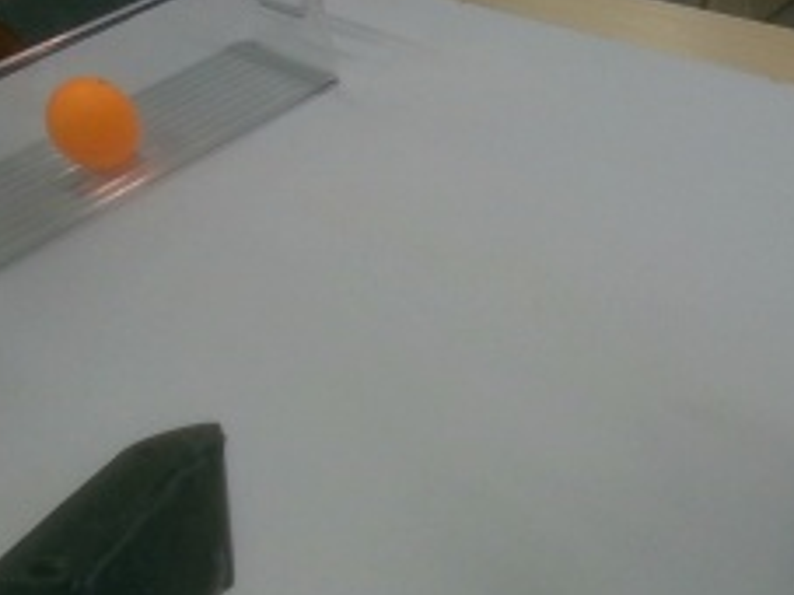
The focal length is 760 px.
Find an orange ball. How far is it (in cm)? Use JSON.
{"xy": [96, 127], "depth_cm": 34.6}
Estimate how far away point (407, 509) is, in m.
0.224
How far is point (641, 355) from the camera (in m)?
0.252
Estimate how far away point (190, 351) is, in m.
0.279
